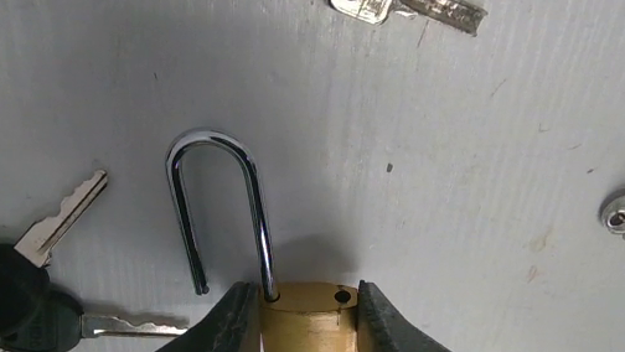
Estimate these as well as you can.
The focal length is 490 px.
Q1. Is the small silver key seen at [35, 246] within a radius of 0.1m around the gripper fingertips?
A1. Yes.

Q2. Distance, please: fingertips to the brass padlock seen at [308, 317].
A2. The brass padlock seen at [308, 317] is 0.4in away.

